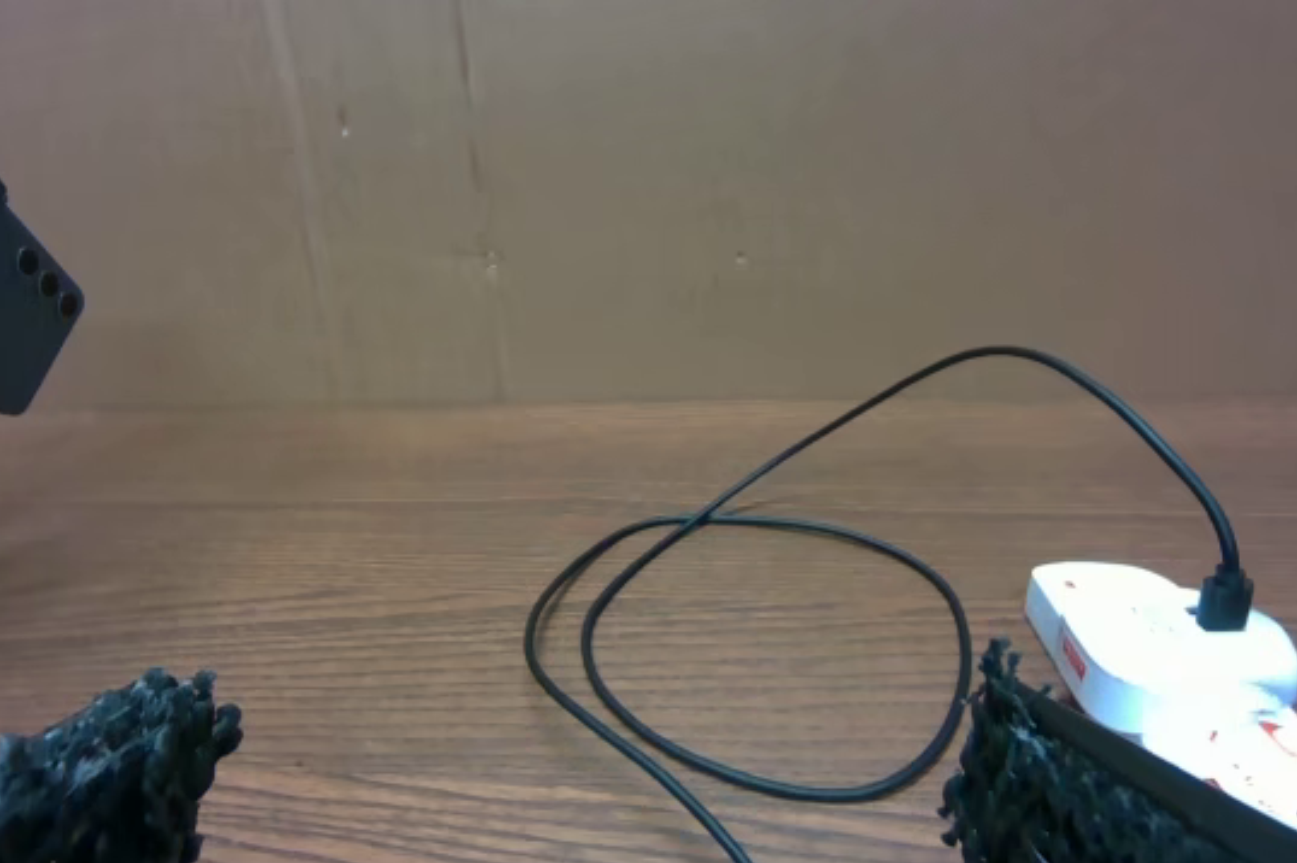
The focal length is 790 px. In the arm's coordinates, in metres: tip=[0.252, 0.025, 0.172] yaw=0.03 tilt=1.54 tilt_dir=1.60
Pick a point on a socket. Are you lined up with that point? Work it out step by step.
Socket: at (1170, 652)
Going straight down, the gripper lands: below the picture
Error right in the picture ≈ 0.192 m
Error up in the picture ≈ 0.141 m
Picture right, in the arm's axes = (cos(yaw), sin(yaw)) = (cos(0.03), sin(0.03)) = (1.000, 0.030)
Picture up, in the arm's axes = (-sin(yaw), cos(yaw)) = (-0.030, 1.000)
Move = error right · picture right + error up · picture up = 0.192 · (1.000, 0.030) + 0.141 · (-0.030, 1.000) = (0.188, 0.147) m
Target = tip + move = (0.252, 0.025) + (0.188, 0.147) = (0.440, 0.172) m
Distance to move = √(0.188² + 0.147²) = 0.239 m
Lined up (within 0.02 m)? 0.239 ≥ 0.02, so no
